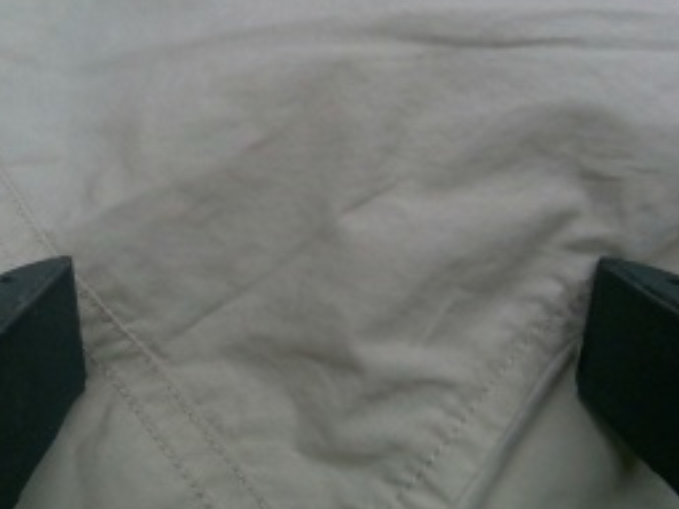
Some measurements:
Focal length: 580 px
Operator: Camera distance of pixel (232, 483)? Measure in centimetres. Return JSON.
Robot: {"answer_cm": 8.6}
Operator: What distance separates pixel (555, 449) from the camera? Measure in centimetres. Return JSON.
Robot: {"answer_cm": 9.2}
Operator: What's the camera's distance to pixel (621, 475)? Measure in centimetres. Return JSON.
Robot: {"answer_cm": 9.2}
